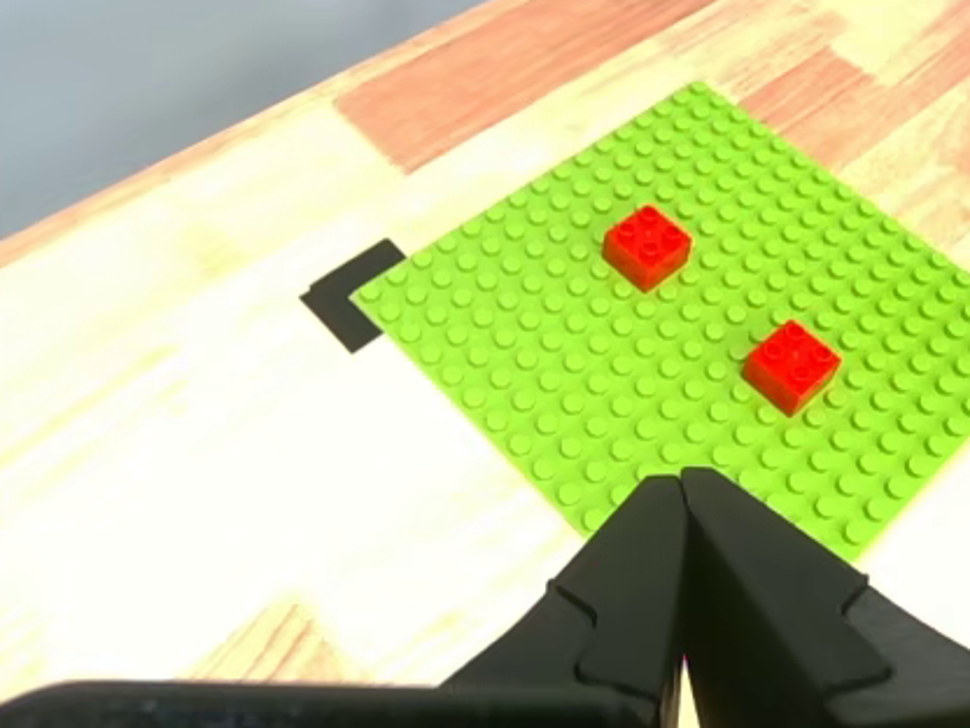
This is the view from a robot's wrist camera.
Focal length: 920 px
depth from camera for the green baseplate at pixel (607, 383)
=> approx. 0.429 m
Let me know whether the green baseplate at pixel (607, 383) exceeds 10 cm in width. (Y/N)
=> Y
